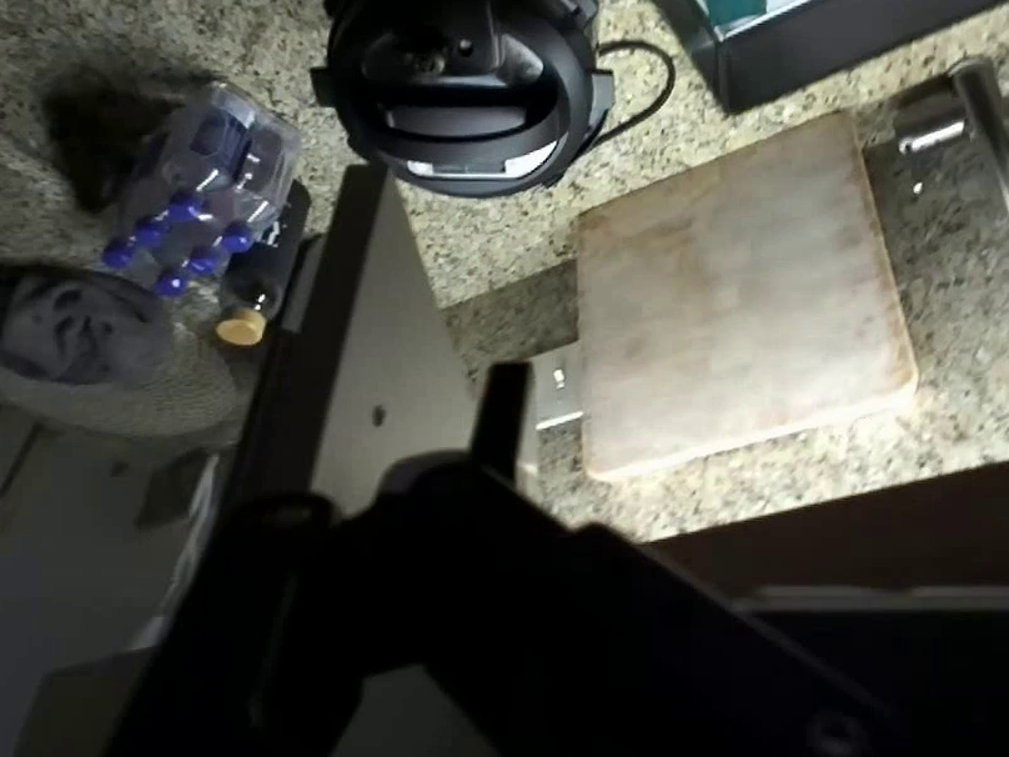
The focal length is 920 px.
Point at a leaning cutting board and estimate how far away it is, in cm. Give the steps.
Pixel: (738, 295)
Opposite edges: (578, 336), (888, 256)
Span in the image = √((888 − 578)² + (336 − 256)²) = 320 px
True span ≈ 37.4 cm
Depth = focal length × true span ÷ span in the image = 920 × 37.4 ÷ 320 = 107.5 cm
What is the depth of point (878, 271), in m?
0.939
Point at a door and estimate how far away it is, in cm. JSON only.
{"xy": [395, 339], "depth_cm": 35.7}
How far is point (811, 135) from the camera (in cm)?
107.9
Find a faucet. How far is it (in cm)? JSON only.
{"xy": [1005, 169], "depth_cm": 73.0}
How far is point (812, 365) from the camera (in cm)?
92.9
